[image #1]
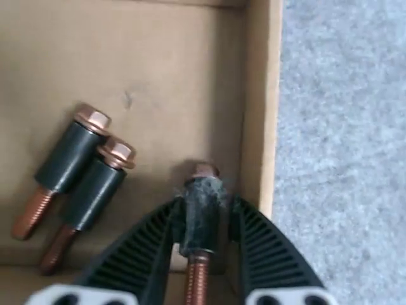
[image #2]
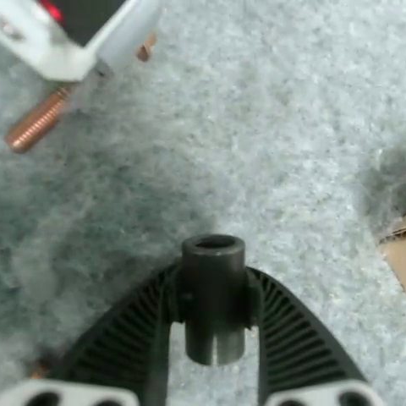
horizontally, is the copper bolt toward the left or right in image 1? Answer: left
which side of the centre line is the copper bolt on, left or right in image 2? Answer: left
